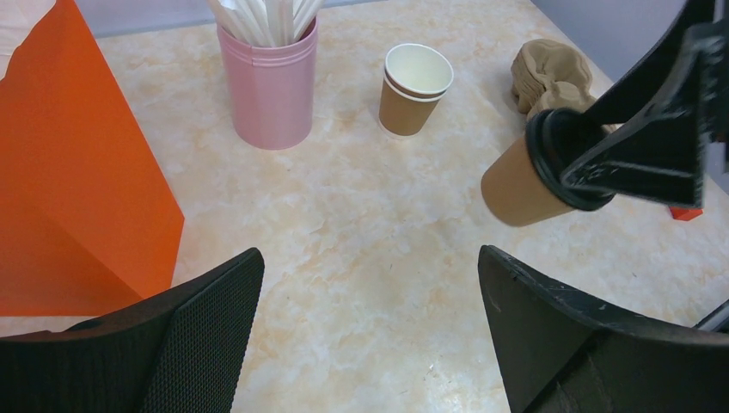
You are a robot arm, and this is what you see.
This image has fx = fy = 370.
From the camera, how far is the brown takeout coffee cup seen at (513,188) (cm)? A rough figure will do. Say it as you would aloud. Thirty-one centimetres.
Tell me the distance between the orange bag seen at (69,189) and the brown takeout coffee cup seen at (513,188). Use cm. A rough figure will do. Say it as you would aloud. Thirty-one centimetres.
Say how much deeper pixel (683,17) sits than the orange bag seen at (69,189). Use cm. A rough figure will do. Say it as you would aloud. Three centimetres.
Find which of pixel (427,255) and pixel (560,211) lies farther from the camera. Pixel (427,255).
How distant is pixel (384,239) from pixel (683,17) (cm)? A rough figure will do. Say it as you would aloud. Thirty-three centimetres.
Tell me which of pixel (112,109) and pixel (646,249) sits nearer to the lens. Pixel (112,109).
What distance is pixel (292,236) from the camera at (cm)? A rough figure will do. Say it as you would aloud. Forty-three centimetres.
What is the direct line distance between pixel (112,109) and pixel (646,249) (cm)? A rough figure will do. Say it as you would aloud. Sixty-four centimetres.
